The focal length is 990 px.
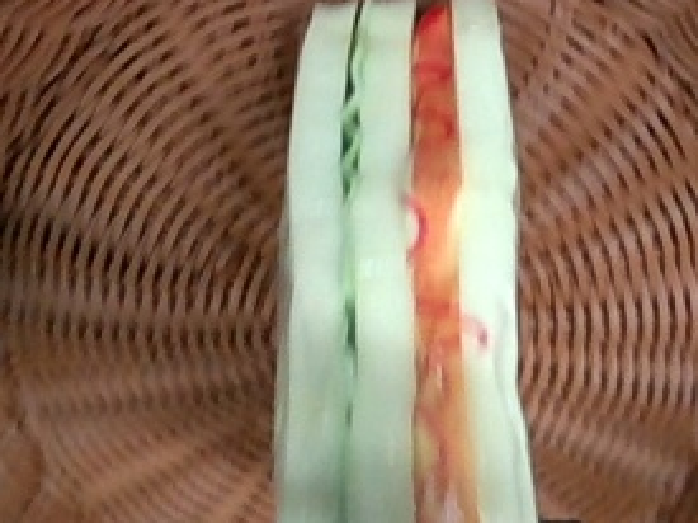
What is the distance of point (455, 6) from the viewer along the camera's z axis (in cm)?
22.5

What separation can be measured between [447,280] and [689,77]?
0.098 meters

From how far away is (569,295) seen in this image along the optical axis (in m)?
0.274

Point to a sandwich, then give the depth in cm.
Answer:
(379,392), 19.5 cm

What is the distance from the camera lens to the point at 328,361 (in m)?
0.200

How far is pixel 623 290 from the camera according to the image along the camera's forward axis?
0.274 m

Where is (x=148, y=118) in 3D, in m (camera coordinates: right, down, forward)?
(-0.053, -0.039, 0.264)

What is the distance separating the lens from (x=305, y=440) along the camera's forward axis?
197 mm

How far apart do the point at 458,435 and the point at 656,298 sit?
10.8 cm

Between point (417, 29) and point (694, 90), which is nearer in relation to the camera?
point (417, 29)

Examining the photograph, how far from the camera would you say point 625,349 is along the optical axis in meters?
0.280

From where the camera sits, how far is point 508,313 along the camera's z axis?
20.2 centimetres

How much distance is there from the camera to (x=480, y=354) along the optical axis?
196mm

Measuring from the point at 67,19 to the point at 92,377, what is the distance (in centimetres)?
10.3

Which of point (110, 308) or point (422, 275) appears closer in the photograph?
point (422, 275)

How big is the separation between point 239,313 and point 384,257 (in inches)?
3.43

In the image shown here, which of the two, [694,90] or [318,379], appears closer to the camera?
[318,379]

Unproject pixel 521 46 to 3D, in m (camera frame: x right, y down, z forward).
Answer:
(0.045, -0.056, 0.251)
